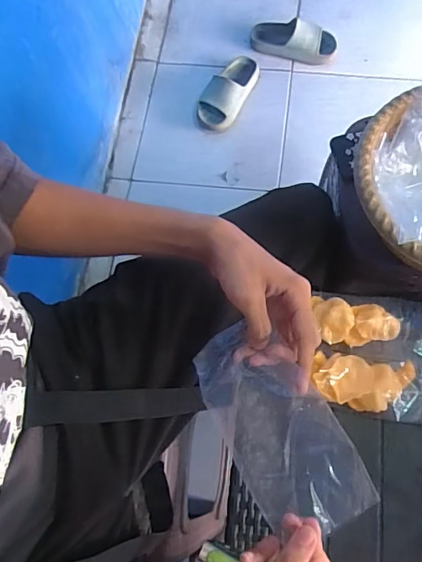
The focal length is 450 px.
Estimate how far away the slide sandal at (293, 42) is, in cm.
130.1
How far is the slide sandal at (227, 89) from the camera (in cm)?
126.0
